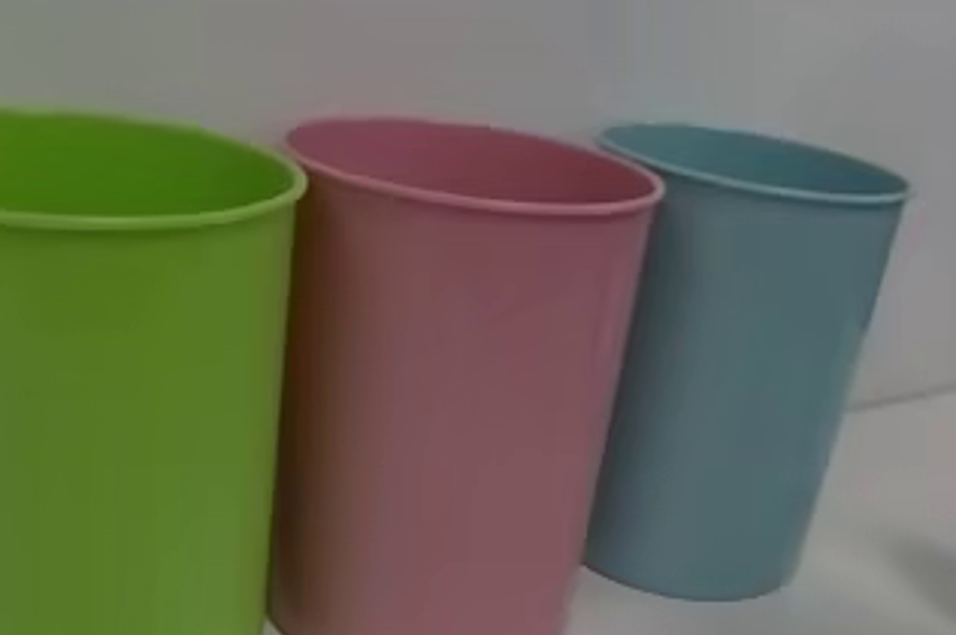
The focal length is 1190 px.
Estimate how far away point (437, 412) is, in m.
0.47
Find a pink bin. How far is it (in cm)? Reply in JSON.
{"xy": [455, 349], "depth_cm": 46.5}
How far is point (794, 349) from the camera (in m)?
0.59
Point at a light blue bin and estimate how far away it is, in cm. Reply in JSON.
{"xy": [757, 294], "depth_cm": 57.7}
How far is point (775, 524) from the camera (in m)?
0.64
